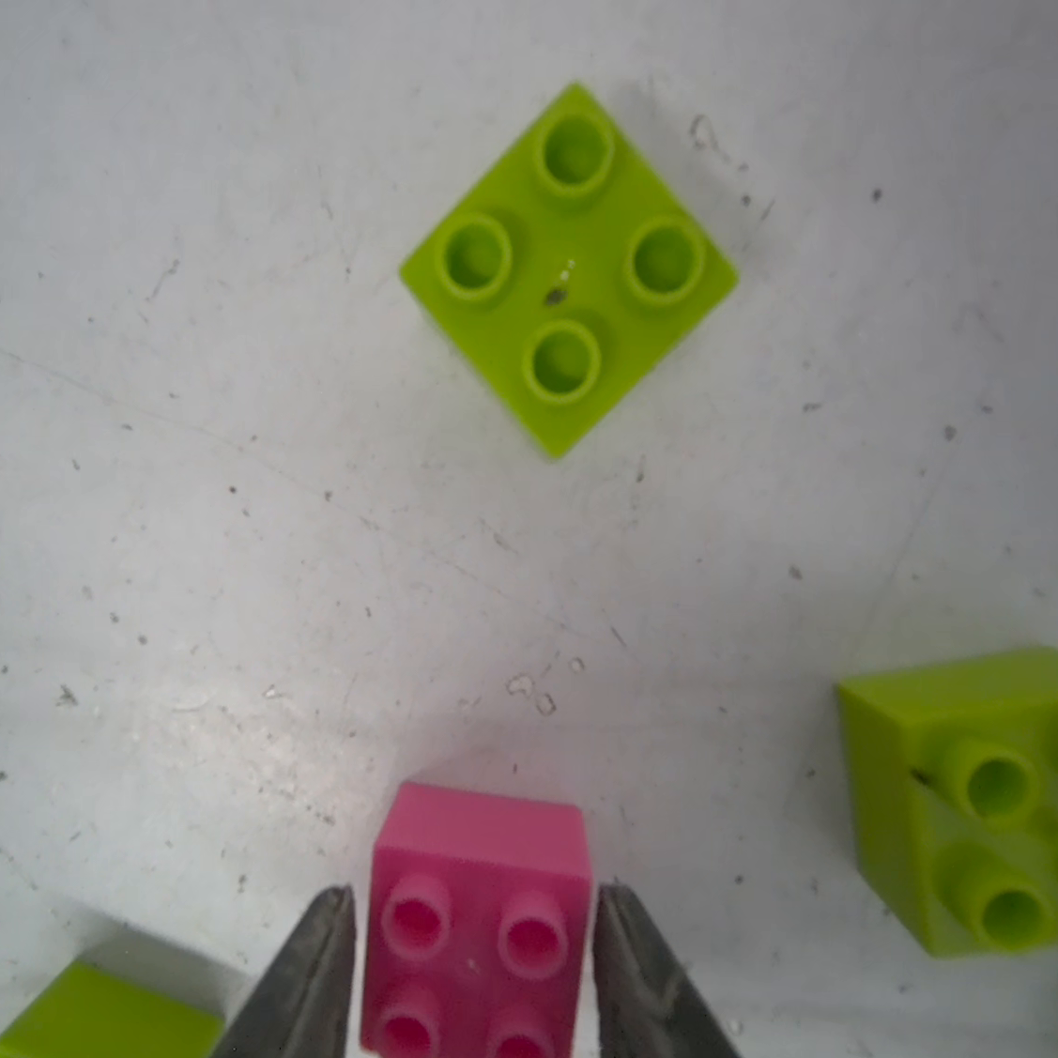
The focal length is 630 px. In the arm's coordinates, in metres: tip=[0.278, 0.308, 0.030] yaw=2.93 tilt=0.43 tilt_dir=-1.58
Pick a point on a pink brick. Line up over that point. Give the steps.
Pink brick: at (478, 937)
Spot straight below the gripper: (484, 922)
Error right in the image ≈ -0.001 m
Error up in the image ≈ 0.003 m
Image right, in the arm's axes = (cos(yaw), sin(yaw)) = (cos(2.93), sin(2.93)) = (-0.978, 0.210)
Image up, in the arm's axes = (-sin(yaw), cos(yaw)) = (-0.210, -0.978)
Move = error right × image right + error up × image up = -0.001 × (-0.978, 0.210) + 0.003 × (-0.210, -0.978) = (0.000, -0.003) m
New position = tip + move = (0.278, 0.308) + (0.000, -0.003) = (0.278, 0.305) m
Distance to move = √(0.000² + (-0.003)²) = 0.003 m
Lined up before moving (within 0.02 m)? 0.003 < 0.02, so yes
